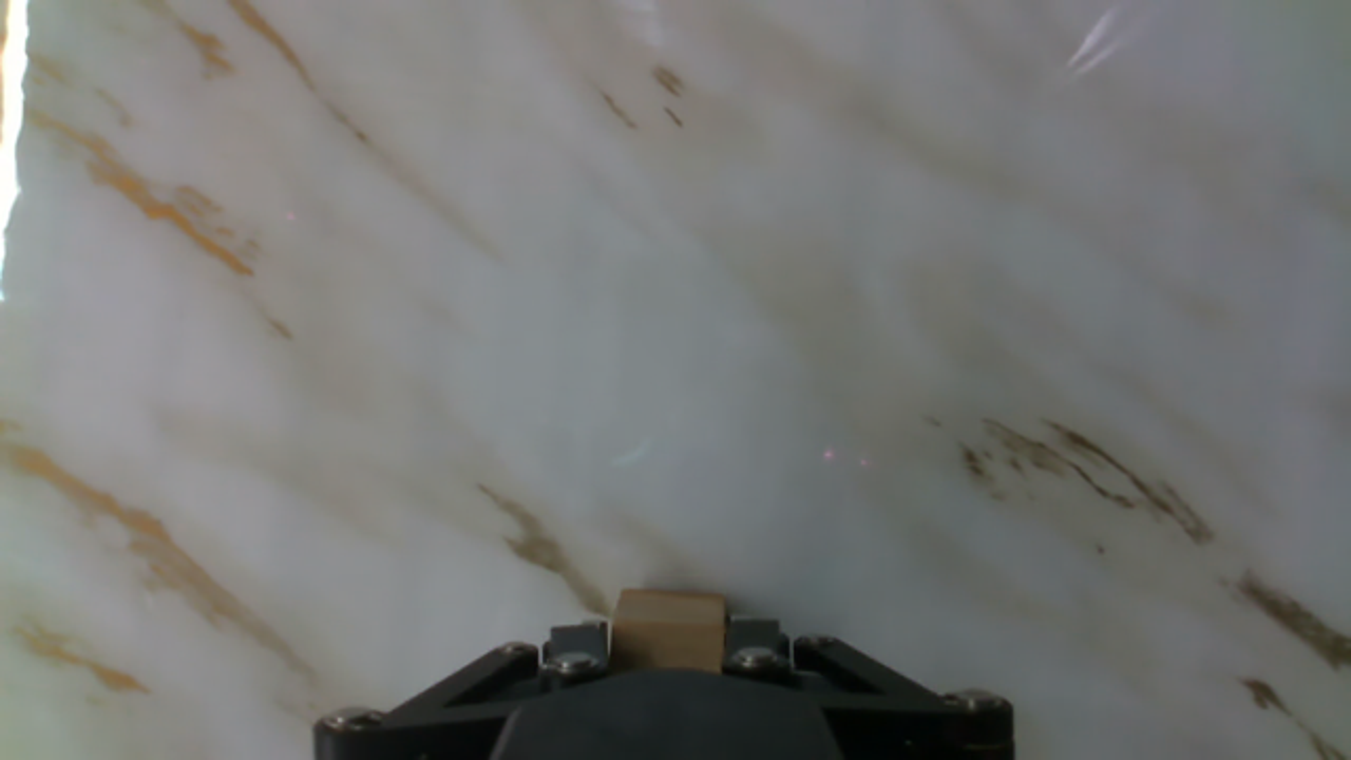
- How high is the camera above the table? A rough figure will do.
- 282 millimeters
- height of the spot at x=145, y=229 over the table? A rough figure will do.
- 0 millimeters
